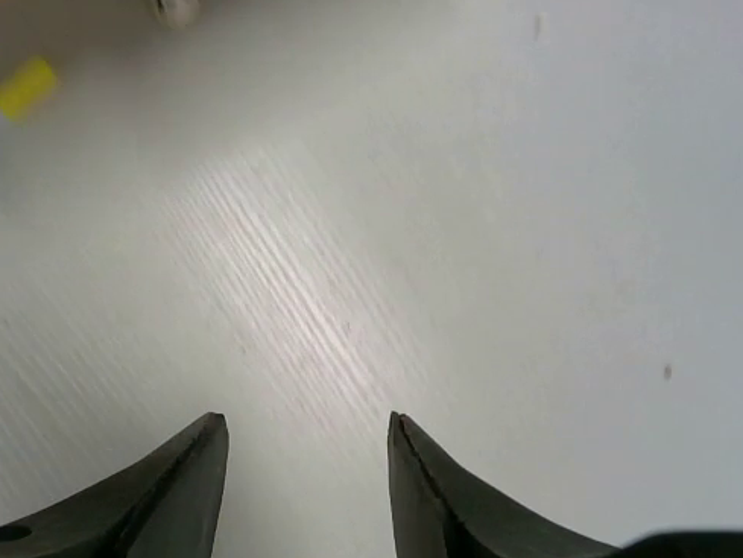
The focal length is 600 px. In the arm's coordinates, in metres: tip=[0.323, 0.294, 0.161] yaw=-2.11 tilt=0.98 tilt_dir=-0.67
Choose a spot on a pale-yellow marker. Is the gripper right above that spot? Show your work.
Pale-yellow marker: at (32, 82)
Where the gripper would land: (262, 417)
Gap right in the picture ≈ -0.111 m
Gap up in the picture ≈ 0.154 m
Picture right, in the arm's axes = (cos(yaw), sin(yaw)) = (cos(-2.11), sin(-2.11)) = (-0.513, -0.858)
Picture up, in the arm's axes = (-sin(yaw), cos(yaw)) = (0.858, -0.513)
Move = gap right · picture right + gap up · picture up = -0.111 · (-0.513, -0.858) + 0.154 · (0.858, -0.513) = (0.189, 0.016) m
Target = tip + move = (0.323, 0.294) + (0.189, 0.016) = (0.512, 0.310) m
Length of the move = √(0.189² + 0.016²) = 0.190 m
Lined up (within 0.02 m)? 0.190 ≥ 0.02, so no
